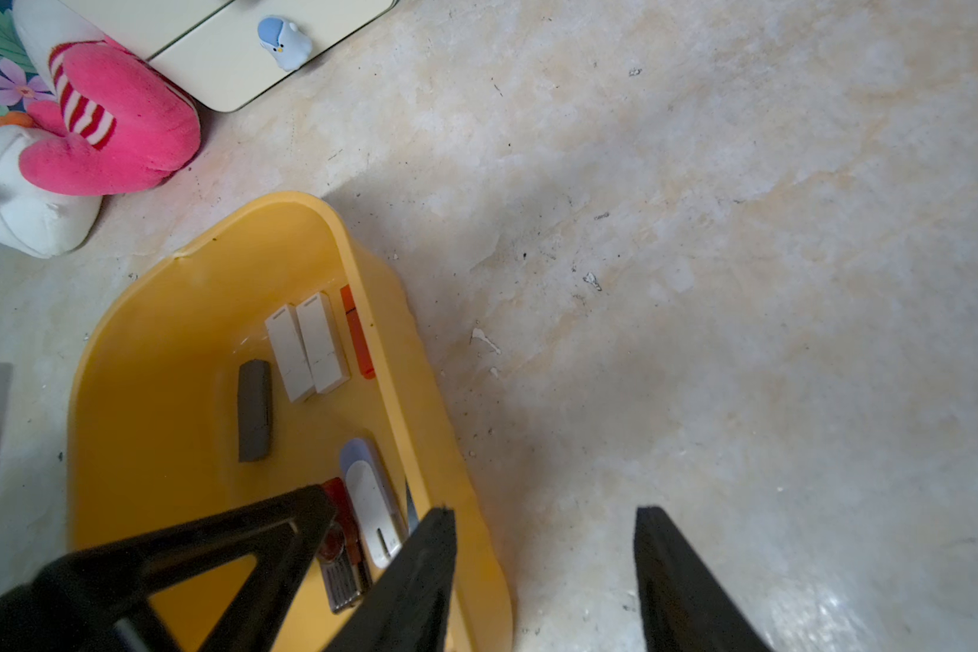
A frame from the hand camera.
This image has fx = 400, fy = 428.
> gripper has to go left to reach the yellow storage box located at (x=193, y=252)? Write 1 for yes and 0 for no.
1
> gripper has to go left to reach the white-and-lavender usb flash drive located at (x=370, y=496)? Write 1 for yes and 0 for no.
1
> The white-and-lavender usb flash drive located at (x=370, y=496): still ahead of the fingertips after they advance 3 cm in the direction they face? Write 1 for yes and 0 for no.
1
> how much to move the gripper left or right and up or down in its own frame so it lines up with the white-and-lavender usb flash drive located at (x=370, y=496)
left 79 mm, down 79 mm
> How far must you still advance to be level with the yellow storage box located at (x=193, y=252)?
134 mm
